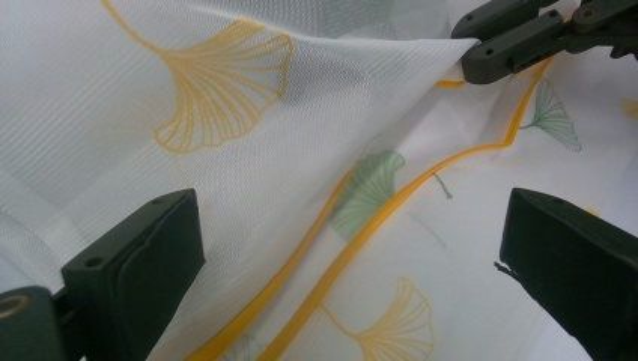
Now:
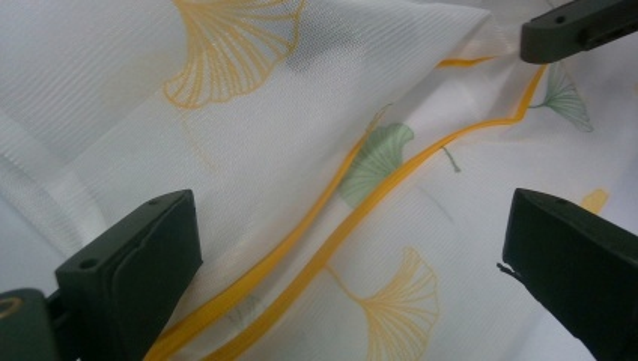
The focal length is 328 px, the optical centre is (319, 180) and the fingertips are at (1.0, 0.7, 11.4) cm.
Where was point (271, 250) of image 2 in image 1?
[266, 289]
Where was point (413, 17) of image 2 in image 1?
[401, 52]
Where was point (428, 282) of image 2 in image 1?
[422, 311]
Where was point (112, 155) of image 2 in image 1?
[105, 200]
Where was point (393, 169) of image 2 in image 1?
[386, 197]
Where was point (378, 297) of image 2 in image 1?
[373, 329]
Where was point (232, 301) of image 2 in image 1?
[227, 342]
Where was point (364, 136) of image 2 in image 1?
[355, 164]
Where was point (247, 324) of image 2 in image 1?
out of view
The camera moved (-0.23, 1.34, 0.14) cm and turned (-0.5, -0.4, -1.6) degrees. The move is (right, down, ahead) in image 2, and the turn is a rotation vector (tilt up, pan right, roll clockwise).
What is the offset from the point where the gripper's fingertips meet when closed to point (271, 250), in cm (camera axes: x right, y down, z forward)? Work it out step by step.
Match in image 1: (266, 289)
Lens distortion: small
With the camera's turn undone = (266, 289) rotated by (0.5, 0.4, 1.6) degrees = (266, 284)
Disparity in y = 284 - 250 = 34 px
Pixels from centre = 284 - 180 = 104 px
Depth = (focal length * move down - pixels from centre * move ahead) / disparity = (328 * 1.34 - 104 * 0.14) / 34 = (439.52 - 14.56) / 34 = 424.96 / 34 = 12.5 cm
Right of the camera = (x - centre x) * depth / focal length = (271 - 319) * 12.5 / 328 = -1.8 cm
Down from the camera = (y - centre y) * depth / focal length = (250 - 180) * 12.5 / 328 = 2.7 cm
Offset = (right, down, depth) - fingertips = (-1.8, 2.7, 12.5) - (1.0, 0.7, 11.4) = (-2.8, 2.0, 1.1) cm
Between the fingers? no
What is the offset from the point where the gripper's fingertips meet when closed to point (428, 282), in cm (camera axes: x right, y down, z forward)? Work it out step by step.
Match in image 1: (422, 311)
Lens distortion: small
With the camera's turn undone = (422, 311) rotated by (0.5, 0.4, 1.6) degrees = (421, 311)
Disparity in y = 311 - 282 = 29 px
Pixels from centre = 311 - 180 = 131 px
Depth = (focal length * move down - pixels from centre * move ahead) / disparity = (328 * 1.34 - 131 * 0.14) / 29 = (439.52 - 18.34) / 29 = 421.18 / 29 = 14.5 cm
Right of the camera = (x - centre x) * depth / focal length = (428 - 319) * 14.5 / 328 = 4.8 cm
Down from the camera = (y - centre y) * depth / focal length = (282 - 180) * 14.5 / 328 = 4.5 cm
Offset = (right, down, depth) - fingertips = (4.8, 4.5, 14.5) - (1.0, 0.7, 11.4) = (3.8, 3.8, 3.1) cm
Between the fingers? no
